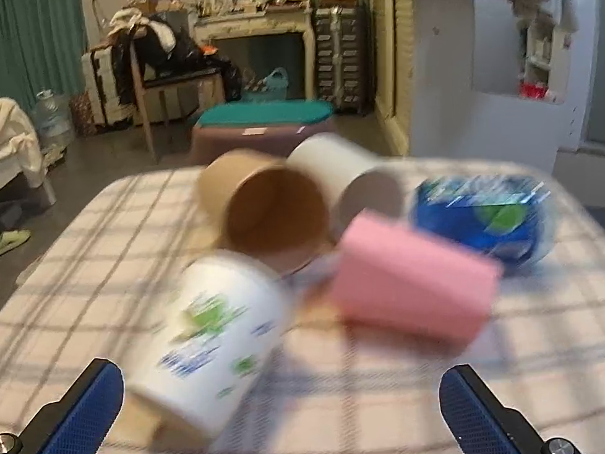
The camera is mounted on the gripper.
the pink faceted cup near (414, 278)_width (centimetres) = 6.2
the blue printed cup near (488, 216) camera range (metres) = 0.243
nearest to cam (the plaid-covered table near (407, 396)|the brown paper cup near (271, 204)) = plaid-covered table
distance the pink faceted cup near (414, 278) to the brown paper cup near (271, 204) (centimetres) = 16.5
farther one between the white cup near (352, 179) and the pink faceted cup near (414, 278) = white cup
